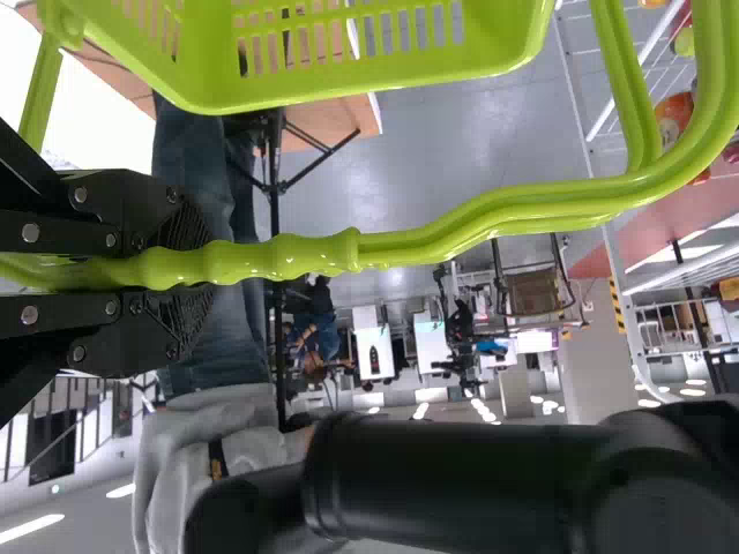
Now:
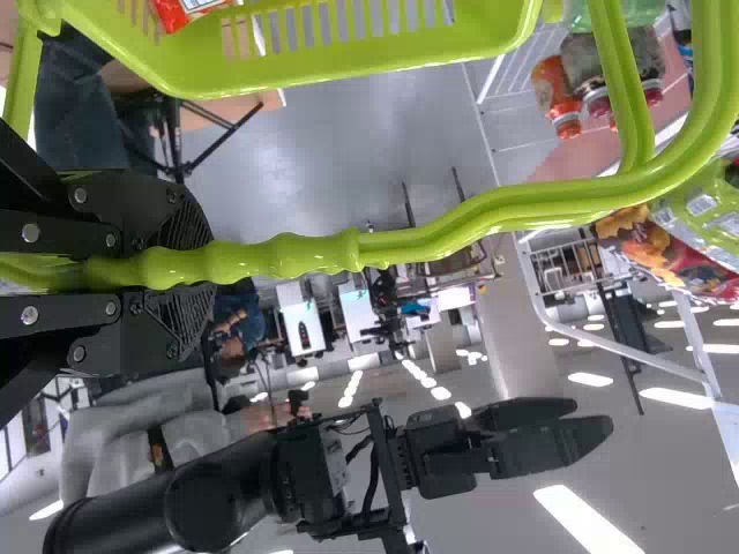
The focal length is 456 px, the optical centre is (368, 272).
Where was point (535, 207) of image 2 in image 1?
moved
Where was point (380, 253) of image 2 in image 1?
moved
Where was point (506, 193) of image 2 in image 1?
moved
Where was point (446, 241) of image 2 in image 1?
moved
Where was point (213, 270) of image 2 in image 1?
moved
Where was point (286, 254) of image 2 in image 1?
moved
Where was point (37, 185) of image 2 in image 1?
on the gripper
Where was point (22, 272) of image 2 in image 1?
on the gripper
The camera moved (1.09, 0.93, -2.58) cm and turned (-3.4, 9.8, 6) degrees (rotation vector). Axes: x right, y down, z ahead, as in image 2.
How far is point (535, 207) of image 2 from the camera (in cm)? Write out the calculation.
Match in image 1: it moved, so can't triangulate
Estimated depth ≈ 15.1 cm
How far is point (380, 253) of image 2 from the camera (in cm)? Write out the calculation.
Match in image 1: it moved, so can't triangulate
Estimated depth ≈ 15.4 cm
